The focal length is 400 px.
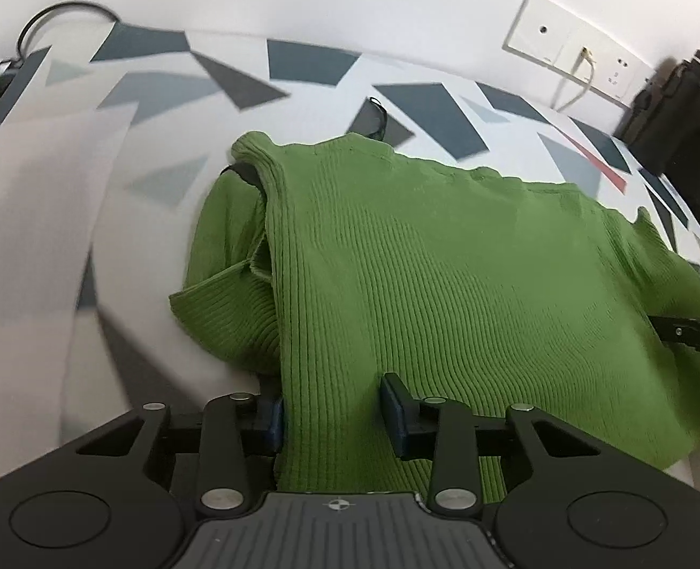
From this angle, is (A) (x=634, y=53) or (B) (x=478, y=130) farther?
(A) (x=634, y=53)

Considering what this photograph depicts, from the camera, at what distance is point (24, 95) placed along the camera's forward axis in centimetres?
23.9

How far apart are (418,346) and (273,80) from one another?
27.9 cm

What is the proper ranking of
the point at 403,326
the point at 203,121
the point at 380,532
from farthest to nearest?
the point at 203,121 → the point at 403,326 → the point at 380,532

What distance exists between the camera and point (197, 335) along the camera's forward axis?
0.158 metres

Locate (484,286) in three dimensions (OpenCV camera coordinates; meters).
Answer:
(0.057, 0.001, 0.163)

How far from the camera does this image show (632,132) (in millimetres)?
527

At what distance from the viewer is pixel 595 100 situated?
50.0 cm

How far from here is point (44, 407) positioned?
125 mm

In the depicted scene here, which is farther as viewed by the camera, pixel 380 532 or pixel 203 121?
pixel 203 121

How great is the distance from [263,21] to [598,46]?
0.458m

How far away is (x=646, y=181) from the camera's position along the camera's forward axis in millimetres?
477

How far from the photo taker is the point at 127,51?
0.302 meters

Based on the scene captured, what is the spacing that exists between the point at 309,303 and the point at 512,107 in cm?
44.0

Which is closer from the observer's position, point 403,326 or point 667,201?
point 403,326

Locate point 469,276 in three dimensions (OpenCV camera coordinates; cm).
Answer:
(5.1, -0.4, 16.5)

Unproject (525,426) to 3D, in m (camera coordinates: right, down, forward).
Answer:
(0.041, 0.033, 0.083)

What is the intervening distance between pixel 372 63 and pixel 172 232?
1.040 ft

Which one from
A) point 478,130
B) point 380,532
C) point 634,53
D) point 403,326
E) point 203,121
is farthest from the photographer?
point 634,53

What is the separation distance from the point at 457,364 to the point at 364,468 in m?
0.052

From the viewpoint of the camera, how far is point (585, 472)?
2.42 inches

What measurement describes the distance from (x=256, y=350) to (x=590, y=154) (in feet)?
1.647

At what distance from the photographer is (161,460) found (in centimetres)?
7.6
